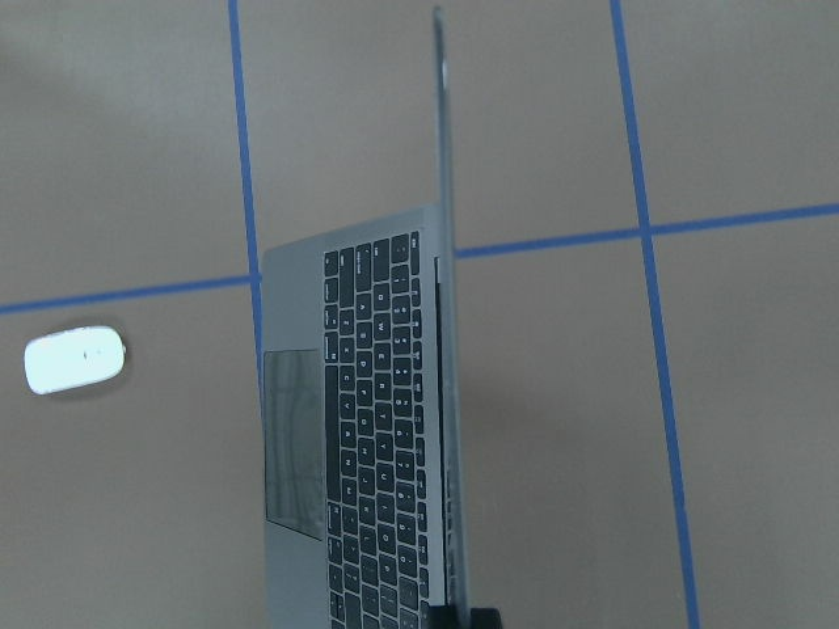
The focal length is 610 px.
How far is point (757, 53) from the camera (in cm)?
57.0
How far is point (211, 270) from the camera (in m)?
0.630
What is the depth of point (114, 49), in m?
0.664
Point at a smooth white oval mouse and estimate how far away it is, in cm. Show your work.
Location: (80, 357)
Edge pixels: (25, 368), (124, 347)
Apparent size = sqrt((124 - 25)^2 + (368 - 347)^2) = 101 px
True size: about 10.8 cm
Depth = focal length * true size / apparent size = 610 * 10.8 / 101 = 65.2 cm
